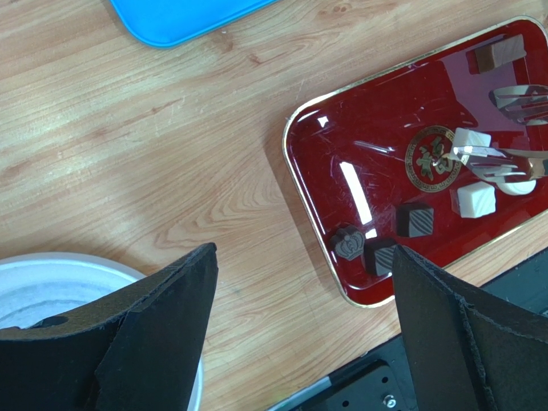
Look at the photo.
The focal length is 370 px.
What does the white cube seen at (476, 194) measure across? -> ~1.2 inches
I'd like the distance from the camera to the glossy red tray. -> ~11.2 inches
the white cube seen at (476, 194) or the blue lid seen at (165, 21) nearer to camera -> The blue lid
